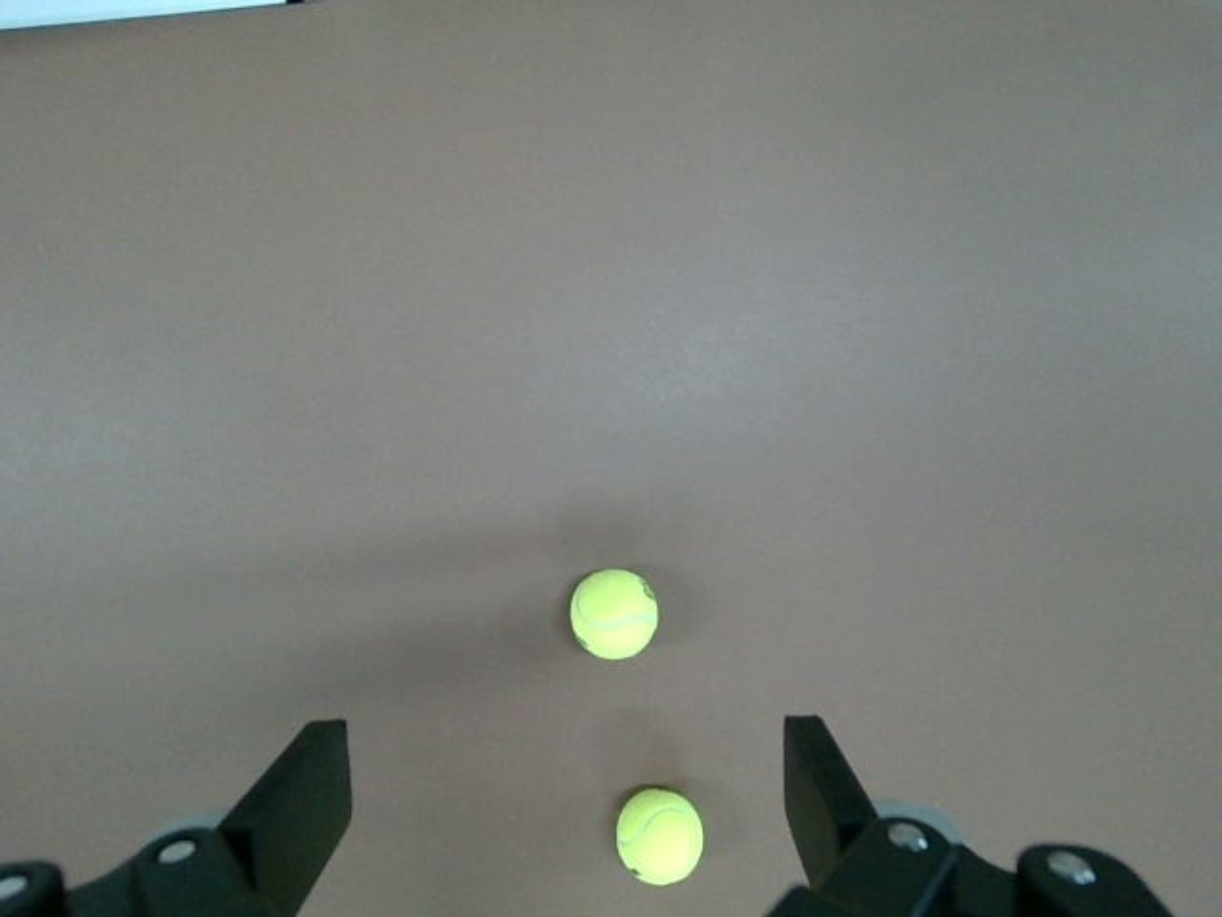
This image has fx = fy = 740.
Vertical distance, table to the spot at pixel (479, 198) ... 0.0 centimetres
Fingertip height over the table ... 43.3 centimetres
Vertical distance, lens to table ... 59.4 centimetres
